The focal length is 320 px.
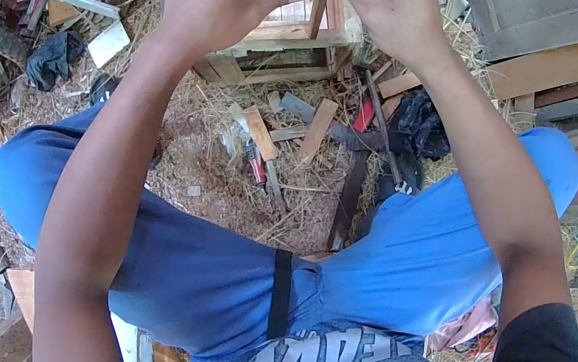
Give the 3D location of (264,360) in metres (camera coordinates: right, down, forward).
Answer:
(-0.024, 0.170, 0.268)

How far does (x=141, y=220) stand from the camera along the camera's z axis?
36.0 centimetres

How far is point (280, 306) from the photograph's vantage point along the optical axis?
0.405 m

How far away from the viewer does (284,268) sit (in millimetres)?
445

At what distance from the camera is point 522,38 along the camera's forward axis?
0.563 m

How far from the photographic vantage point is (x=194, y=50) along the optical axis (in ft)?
0.771

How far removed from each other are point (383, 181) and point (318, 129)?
192mm

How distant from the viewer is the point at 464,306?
37.4 cm

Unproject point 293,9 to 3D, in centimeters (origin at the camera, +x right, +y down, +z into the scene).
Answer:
(0.6, -27.5, 46.3)

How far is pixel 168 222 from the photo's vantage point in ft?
1.252

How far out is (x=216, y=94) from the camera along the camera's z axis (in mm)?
709

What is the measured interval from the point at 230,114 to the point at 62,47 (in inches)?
21.27

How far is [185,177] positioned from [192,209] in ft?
0.265

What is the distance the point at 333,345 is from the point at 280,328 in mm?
99

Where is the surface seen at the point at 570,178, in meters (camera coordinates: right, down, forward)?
(0.342, 0.009, 0.277)

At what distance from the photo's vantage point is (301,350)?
29.1cm

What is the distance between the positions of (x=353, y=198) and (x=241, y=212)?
265mm
